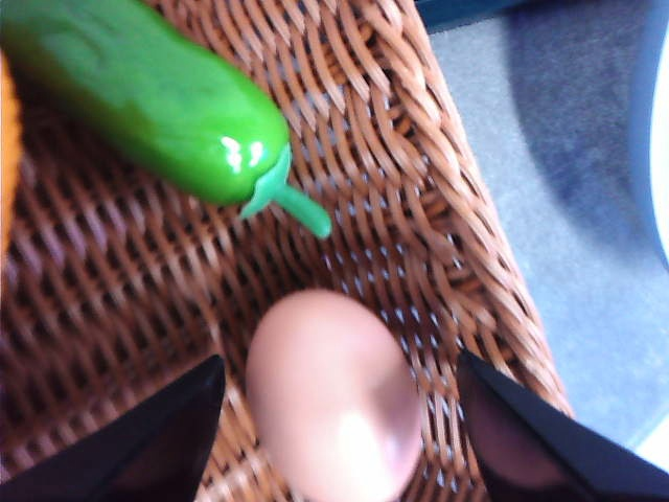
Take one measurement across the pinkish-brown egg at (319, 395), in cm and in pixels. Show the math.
True size ≈ 4.5 cm
Edge pixels: (248, 395), (419, 395)
Size in the image = 419 - 248 = 171 px
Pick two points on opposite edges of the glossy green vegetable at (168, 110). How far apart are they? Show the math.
True size ≈ 3.0 cm
Edge pixels: (134, 160), (210, 52)
Size in the image = √((210 - 134)² + (160 - 52)²) = 132 px
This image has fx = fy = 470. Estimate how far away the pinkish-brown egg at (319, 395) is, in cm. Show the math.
Distance from the camera = focal length · true size / size in the image = 470 · 4.5 / 171 = 12.4 cm
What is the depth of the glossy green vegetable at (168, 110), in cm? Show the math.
Distance from the camera = focal length · true size / size in the image = 470 · 3.0 / 132 = 10.7 cm
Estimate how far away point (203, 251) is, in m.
0.14
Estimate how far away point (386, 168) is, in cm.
12.1
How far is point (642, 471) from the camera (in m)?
0.07
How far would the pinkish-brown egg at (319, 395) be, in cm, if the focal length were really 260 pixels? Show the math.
Distance from the camera = focal length · true size / size in the image = 260 · 4.5 / 171 = 6.8 cm
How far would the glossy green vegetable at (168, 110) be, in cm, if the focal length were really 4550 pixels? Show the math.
Distance from the camera = focal length · true size / size in the image = 4550 · 3.0 / 132 = 103.4 cm
